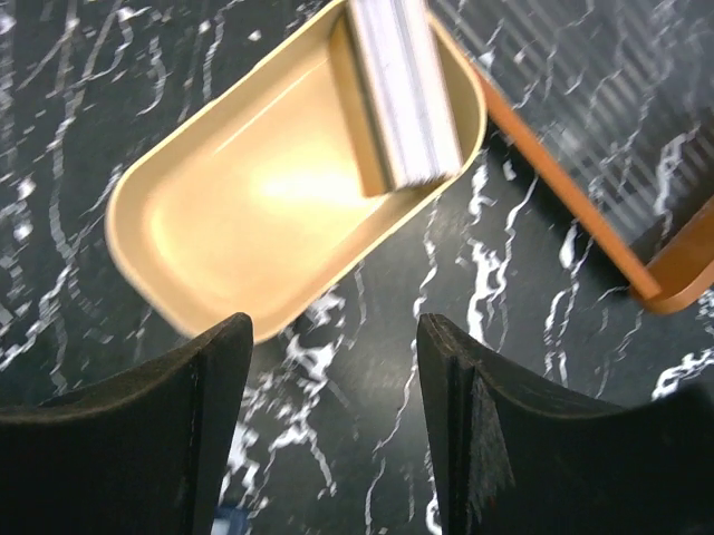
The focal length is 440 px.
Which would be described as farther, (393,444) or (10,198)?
(393,444)

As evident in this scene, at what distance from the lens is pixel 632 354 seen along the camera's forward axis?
11.69 inches

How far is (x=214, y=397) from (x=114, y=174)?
7.11 inches

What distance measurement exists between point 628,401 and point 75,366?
1.153ft

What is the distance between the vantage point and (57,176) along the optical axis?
230mm

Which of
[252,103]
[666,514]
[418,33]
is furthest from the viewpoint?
[252,103]

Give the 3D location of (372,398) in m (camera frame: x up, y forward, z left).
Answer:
(-0.078, 0.271, -0.009)

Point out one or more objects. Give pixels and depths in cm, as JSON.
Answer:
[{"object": "tan tray", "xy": [223, 212], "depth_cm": 24.2}]

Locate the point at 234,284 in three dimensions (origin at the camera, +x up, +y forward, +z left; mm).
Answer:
(-7, 248, 69)

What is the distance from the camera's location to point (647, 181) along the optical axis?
0.283 m

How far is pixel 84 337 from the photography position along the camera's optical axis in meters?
0.241

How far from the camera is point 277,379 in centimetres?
26.0

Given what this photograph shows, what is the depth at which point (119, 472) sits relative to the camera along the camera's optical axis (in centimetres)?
6.2

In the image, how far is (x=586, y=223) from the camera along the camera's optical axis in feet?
0.833

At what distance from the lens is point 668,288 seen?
26.1 cm

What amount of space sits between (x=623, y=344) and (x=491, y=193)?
0.141m

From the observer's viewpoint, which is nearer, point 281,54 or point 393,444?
point 281,54

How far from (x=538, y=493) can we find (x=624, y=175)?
278 mm
